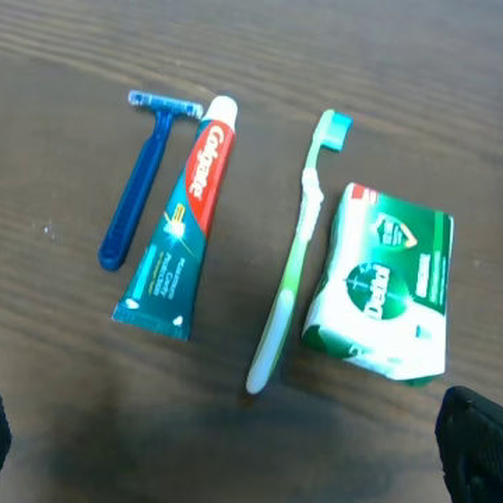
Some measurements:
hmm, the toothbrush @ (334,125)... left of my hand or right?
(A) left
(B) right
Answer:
B
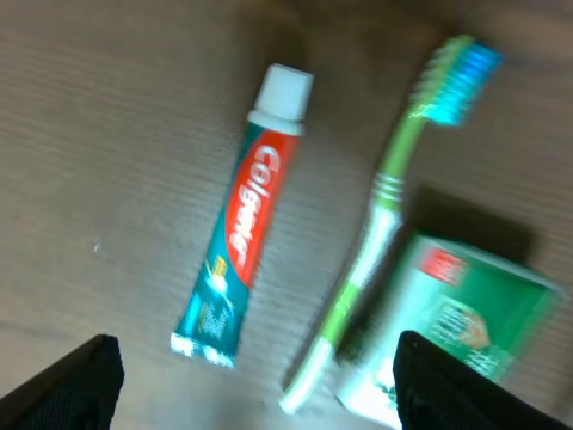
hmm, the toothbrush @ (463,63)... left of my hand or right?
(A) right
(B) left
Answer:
A
